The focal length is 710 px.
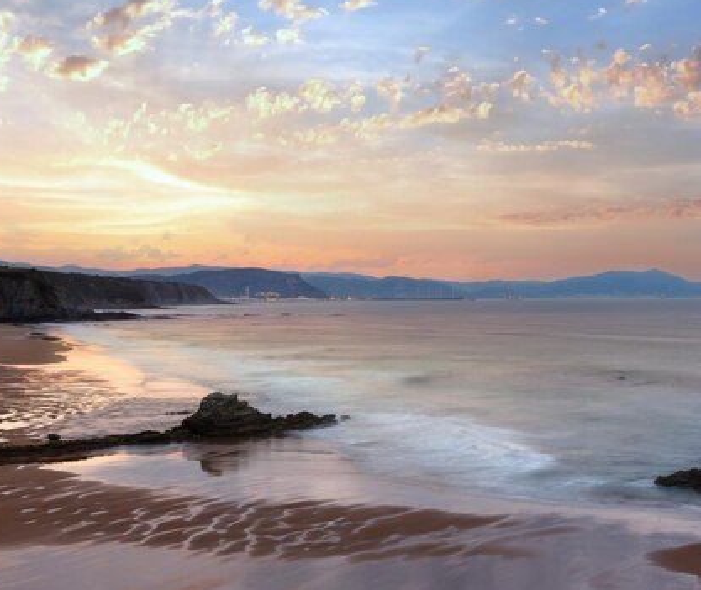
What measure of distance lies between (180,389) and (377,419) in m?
11.3

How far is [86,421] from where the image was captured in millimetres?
22671

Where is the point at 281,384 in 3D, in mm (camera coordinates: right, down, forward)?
(-3520, 4680, 37422)

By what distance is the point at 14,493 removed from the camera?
13.7 metres

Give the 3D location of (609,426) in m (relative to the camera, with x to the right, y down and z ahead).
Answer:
(8.94, 4.56, 23.76)

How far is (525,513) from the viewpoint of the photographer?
1267cm

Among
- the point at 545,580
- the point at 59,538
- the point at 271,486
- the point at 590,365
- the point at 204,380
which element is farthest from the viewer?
the point at 590,365

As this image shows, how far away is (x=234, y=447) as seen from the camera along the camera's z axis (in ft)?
60.7

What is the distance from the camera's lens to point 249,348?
6297cm

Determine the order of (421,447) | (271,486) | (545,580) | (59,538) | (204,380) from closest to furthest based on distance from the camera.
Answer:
(545,580) → (59,538) → (271,486) → (421,447) → (204,380)

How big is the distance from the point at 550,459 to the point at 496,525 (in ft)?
23.9

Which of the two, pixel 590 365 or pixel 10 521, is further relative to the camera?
pixel 590 365

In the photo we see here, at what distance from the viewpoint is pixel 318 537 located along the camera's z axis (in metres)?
10.9

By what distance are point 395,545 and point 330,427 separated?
1216 cm

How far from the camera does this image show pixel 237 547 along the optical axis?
34.5 ft

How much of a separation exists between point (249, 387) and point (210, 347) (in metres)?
29.1

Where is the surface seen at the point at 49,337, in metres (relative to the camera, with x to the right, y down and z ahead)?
(-27.15, 3.94, 67.68)

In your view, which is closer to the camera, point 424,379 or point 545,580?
point 545,580

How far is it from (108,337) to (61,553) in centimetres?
6639

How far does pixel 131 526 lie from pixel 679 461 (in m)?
13.8

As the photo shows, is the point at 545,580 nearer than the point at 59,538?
Yes

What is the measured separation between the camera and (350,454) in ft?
60.5

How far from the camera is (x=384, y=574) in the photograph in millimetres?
9322
